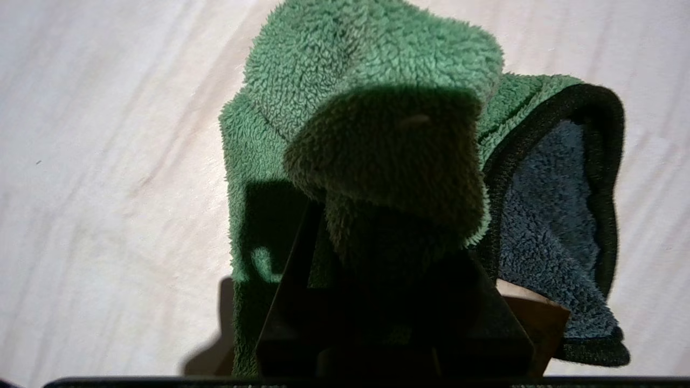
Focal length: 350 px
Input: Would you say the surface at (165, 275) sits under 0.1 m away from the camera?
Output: no
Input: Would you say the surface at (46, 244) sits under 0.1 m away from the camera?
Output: no
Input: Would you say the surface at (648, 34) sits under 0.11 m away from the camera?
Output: no
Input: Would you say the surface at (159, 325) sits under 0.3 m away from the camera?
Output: yes
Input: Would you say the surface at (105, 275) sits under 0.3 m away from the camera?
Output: yes
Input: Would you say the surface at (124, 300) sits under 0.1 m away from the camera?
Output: no
